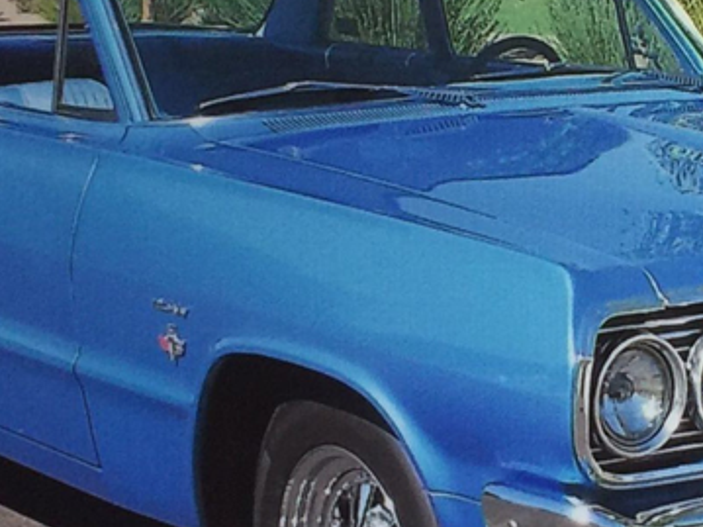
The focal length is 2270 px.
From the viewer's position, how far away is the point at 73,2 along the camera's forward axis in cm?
524

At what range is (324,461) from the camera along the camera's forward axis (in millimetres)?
4428

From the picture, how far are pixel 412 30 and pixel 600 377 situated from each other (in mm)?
2068

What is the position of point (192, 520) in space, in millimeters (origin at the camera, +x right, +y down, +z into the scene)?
(-332, 537, 4750)

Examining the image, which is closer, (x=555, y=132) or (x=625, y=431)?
(x=625, y=431)

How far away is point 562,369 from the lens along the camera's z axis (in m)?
3.72

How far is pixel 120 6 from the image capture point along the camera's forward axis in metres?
5.14

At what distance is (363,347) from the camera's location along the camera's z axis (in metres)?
4.11

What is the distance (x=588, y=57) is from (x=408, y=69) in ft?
1.71

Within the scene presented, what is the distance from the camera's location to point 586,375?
12.2 ft

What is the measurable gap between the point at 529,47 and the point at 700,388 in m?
2.04

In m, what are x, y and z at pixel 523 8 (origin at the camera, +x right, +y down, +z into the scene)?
(0.48, -0.71, 6.32)

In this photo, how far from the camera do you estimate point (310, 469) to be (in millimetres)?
4459

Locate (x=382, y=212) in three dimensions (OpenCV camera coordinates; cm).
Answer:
(6, -9, 419)

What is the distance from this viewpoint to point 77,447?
504 cm

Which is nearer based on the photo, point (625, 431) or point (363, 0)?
point (625, 431)

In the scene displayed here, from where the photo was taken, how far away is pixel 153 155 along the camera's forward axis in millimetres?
4781

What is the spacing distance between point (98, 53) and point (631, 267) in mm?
1743

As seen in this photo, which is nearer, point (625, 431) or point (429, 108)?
point (625, 431)

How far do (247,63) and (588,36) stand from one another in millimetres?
1005

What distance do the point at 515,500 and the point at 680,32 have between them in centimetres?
236
